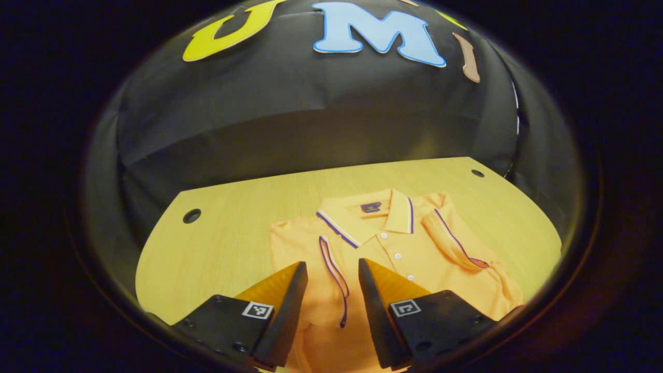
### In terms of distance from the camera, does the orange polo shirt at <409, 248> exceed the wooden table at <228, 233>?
no

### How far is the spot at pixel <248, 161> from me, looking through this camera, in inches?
15.9

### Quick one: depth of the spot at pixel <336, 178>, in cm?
40.8

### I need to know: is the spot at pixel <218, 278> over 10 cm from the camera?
yes

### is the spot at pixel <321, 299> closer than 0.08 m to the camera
no

